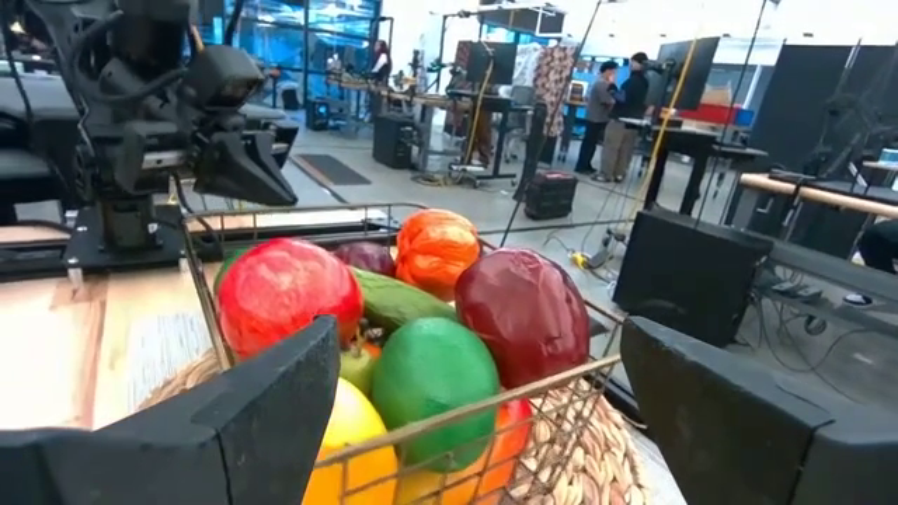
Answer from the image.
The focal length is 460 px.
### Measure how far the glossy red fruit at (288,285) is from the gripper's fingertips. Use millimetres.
166

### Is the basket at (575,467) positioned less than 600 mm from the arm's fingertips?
yes

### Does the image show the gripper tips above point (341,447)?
yes

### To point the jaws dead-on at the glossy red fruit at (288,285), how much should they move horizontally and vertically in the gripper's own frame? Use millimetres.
left 96, down 46

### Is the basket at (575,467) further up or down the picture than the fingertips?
down

